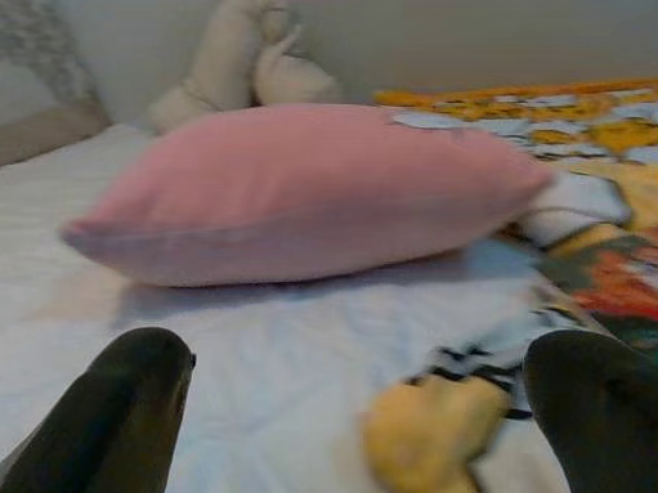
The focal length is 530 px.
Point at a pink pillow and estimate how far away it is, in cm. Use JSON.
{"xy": [280, 192], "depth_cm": 40.8}
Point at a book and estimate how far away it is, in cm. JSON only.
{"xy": [654, 288], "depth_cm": 35.4}
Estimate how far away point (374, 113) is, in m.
0.467
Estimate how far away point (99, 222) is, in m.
0.401
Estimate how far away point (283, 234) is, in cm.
41.5
